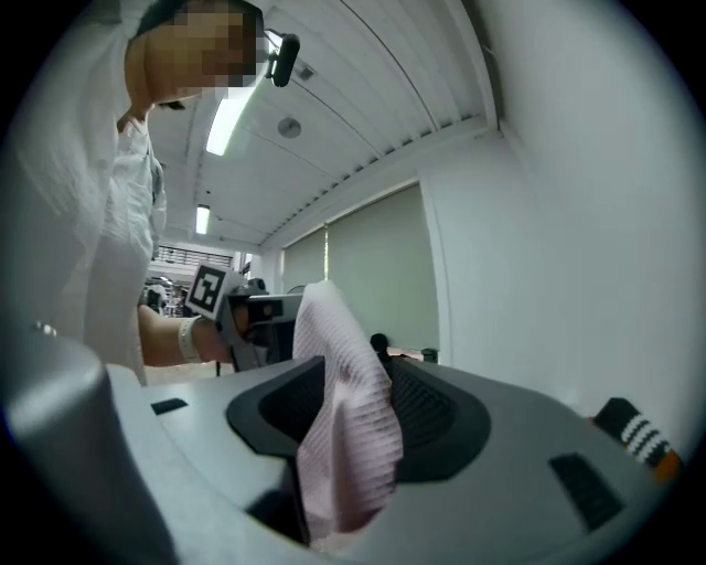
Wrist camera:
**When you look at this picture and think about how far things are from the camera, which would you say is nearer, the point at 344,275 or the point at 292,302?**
point at 292,302

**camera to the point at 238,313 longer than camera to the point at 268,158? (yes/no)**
no

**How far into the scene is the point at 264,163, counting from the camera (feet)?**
5.4

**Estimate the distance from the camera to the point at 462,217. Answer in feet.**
4.0

